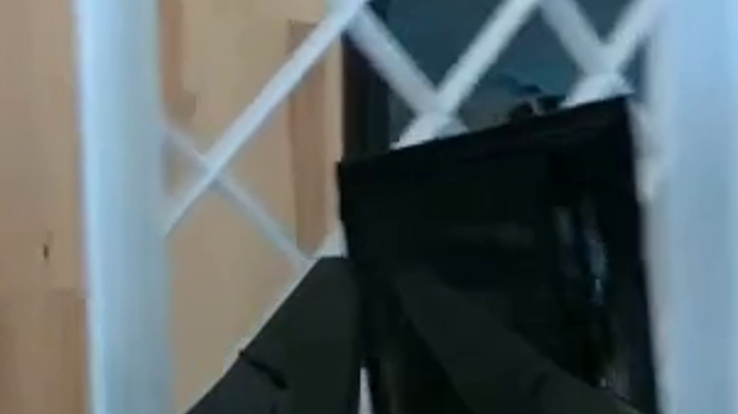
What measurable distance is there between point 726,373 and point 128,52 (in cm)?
14.0

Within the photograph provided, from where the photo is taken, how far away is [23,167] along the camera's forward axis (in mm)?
232

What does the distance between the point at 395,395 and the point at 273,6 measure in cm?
20.1

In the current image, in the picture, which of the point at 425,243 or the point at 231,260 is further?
the point at 231,260

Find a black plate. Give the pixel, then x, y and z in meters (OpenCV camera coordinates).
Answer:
[498,211], at (0.019, 0.001, 0.119)

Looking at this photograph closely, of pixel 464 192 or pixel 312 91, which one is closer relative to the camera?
pixel 464 192

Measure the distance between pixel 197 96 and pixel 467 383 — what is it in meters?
0.205

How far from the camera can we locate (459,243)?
0.118 meters

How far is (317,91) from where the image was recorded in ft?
0.944

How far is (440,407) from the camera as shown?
81mm

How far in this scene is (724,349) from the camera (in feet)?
0.569

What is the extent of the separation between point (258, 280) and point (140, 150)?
18.1 cm

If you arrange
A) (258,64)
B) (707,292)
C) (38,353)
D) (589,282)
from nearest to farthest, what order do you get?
1. (589,282)
2. (707,292)
3. (38,353)
4. (258,64)

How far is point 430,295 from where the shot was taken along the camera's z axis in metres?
0.096

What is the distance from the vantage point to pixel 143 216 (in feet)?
0.343

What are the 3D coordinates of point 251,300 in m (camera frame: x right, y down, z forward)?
(-0.042, 0.032, 0.279)

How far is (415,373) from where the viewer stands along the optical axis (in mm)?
90

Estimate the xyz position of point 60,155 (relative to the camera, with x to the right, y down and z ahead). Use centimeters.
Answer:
(-9.5, -1.6, 23.8)
